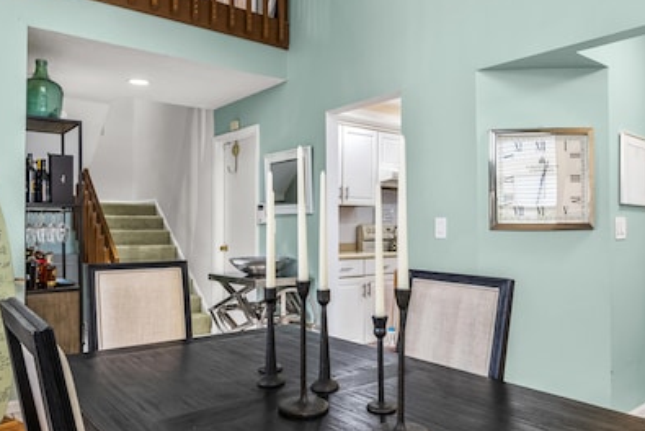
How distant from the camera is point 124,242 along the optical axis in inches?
248

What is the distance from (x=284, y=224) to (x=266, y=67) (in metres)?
1.30

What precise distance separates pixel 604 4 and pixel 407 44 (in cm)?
127

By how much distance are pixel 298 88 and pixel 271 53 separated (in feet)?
1.18

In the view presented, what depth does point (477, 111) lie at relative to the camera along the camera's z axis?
303 centimetres

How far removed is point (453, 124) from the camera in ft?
10.4

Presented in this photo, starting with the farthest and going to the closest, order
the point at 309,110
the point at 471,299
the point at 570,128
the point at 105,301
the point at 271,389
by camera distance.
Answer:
the point at 309,110 > the point at 570,128 > the point at 105,301 > the point at 471,299 > the point at 271,389

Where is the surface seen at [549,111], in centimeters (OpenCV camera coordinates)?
(126, -57, 297)

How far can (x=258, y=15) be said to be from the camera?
432 centimetres

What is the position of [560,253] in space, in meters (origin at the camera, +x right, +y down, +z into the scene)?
(1.32, 0.21, 2.94)

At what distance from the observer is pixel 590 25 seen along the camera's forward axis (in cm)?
251

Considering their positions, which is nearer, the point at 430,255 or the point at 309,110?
the point at 430,255

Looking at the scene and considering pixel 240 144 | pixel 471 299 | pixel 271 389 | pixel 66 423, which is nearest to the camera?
pixel 66 423

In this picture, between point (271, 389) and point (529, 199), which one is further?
point (529, 199)

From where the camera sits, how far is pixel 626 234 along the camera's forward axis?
9.86 feet

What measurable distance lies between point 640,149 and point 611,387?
4.56ft

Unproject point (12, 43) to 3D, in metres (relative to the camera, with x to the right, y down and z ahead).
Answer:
(-1.81, -1.01, 3.25)

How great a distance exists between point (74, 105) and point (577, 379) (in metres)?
6.49

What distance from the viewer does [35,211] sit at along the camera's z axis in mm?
3660

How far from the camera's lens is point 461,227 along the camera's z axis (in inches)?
124

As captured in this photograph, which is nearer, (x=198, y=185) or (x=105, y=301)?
(x=105, y=301)

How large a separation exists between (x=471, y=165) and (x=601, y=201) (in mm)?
724

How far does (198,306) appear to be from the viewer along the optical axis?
5.62 meters
